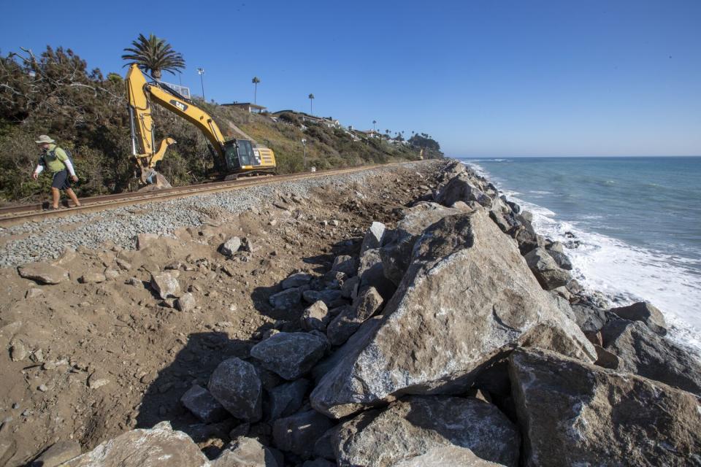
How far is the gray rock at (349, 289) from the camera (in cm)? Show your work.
Edges: (351, 277), (351, 299)
Real size ≈ 33.5 cm
Size in the image = 299 − 277 = 22 px
Focal length ≈ 330 px
Distance from the camera = focal length × real size ÷ size in the image = 330 × 33.5 ÷ 22 = 502.5 cm
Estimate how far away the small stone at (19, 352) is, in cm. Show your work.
Edges: (18, 341), (18, 361)
Real size ≈ 19.9 cm
Size in the image = 361 − 341 = 20 px
Distance from the camera = focal length × real size ÷ size in the image = 330 × 19.9 ÷ 20 = 328.3 cm
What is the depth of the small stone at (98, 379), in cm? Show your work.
Edges: (87, 380), (109, 380)
Real size ≈ 22.6 cm
Size in the image = 109 − 87 = 22 px
Distance from the camera = focal length × real size ÷ size in the image = 330 × 22.6 ÷ 22 = 339.0 cm
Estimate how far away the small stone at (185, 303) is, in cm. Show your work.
Edges: (175, 303), (196, 303)
Real size ≈ 28.7 cm
Size in the image = 196 − 175 = 21 px
Distance from the camera = focal length × real size ÷ size in the image = 330 × 28.7 ÷ 21 = 451.0 cm
